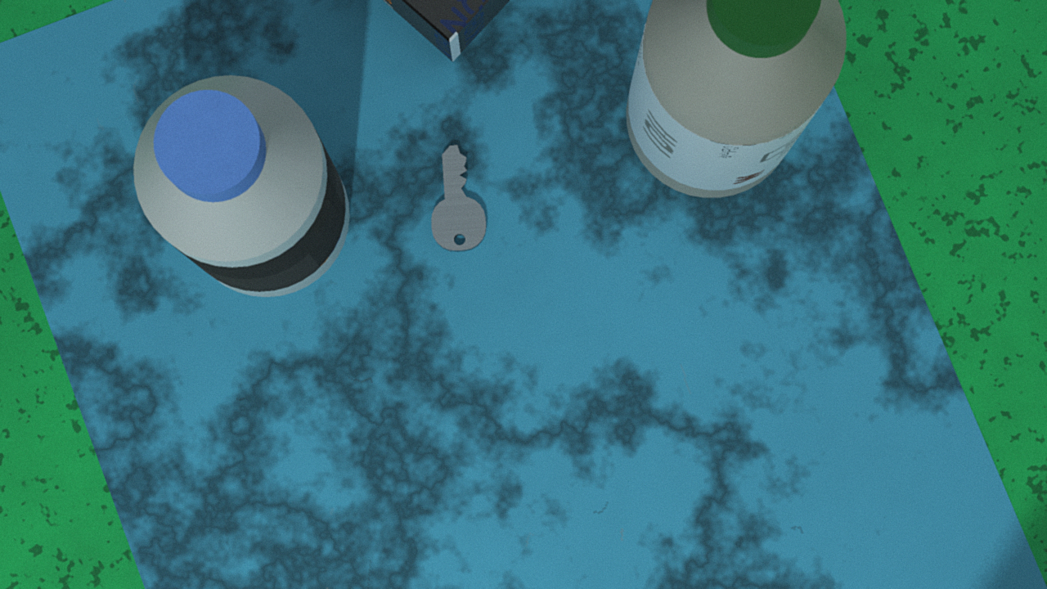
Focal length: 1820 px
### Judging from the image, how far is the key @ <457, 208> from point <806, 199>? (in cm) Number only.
12.2

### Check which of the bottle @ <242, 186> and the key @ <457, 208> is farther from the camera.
key

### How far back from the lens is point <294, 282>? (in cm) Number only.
61.5

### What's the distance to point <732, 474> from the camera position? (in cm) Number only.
62.5

